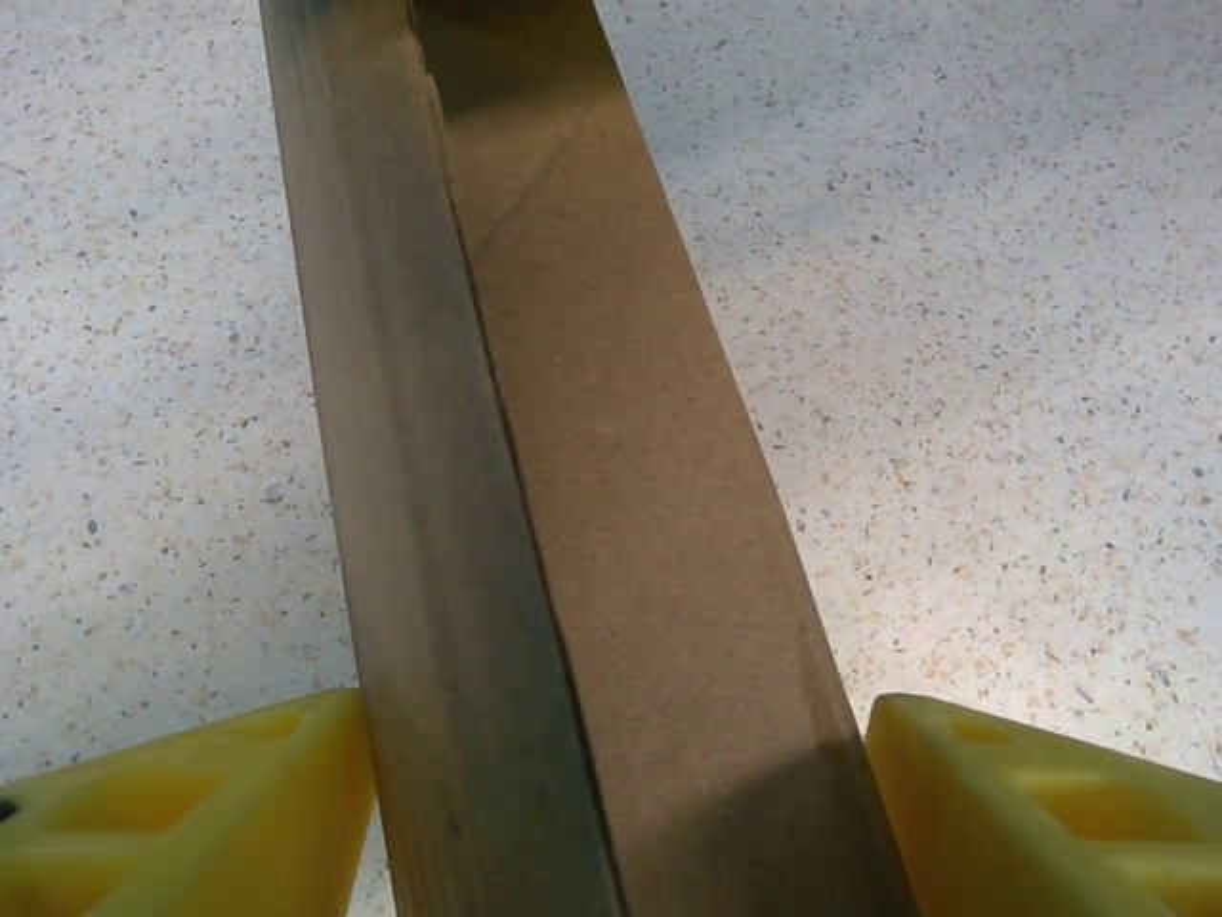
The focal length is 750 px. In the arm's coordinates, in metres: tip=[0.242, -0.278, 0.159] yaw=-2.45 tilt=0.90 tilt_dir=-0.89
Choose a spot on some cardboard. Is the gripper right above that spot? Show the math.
Cardboard: at (638, 497)
Where the gripper would land: (613, 768)
Offset right in the image ~ 0.002 m
Offset up in the image ~ 0.029 m
Image right, in the arm's axes = (cos(yaw), sin(yaw)) = (cos(-2.45), sin(-2.45)) = (-0.770, -0.638)
Image up, in the arm's axes = (-sin(yaw), cos(yaw)) = (0.638, -0.770)
Move = offset right * image right + offset up * image up = 0.002 * (-0.770, -0.638) + 0.029 * (0.638, -0.770) = (0.017, -0.024) m
Goal = tip + move = (0.242, -0.278) + (0.017, -0.024) = (0.259, -0.302) m
Length of the move = sqrt(0.017**2 + (-0.024)**2) = 0.029 m
Lined up (within 0.02 m)? 0.029 >= 0.02, so no
